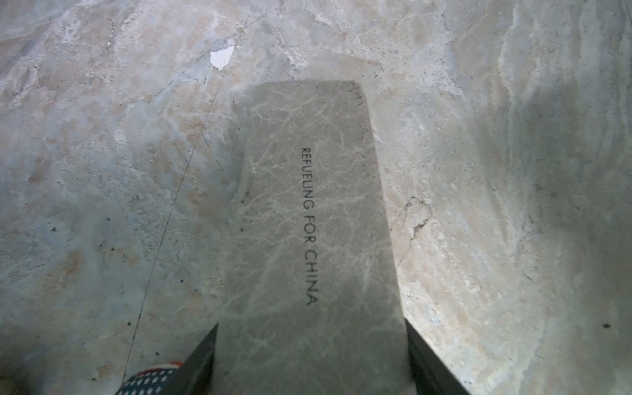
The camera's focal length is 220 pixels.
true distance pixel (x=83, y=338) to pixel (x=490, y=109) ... 318 mm
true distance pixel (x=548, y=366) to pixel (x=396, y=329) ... 150 mm
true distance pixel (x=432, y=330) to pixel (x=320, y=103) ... 151 mm
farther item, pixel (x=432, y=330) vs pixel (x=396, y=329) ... pixel (x=432, y=330)
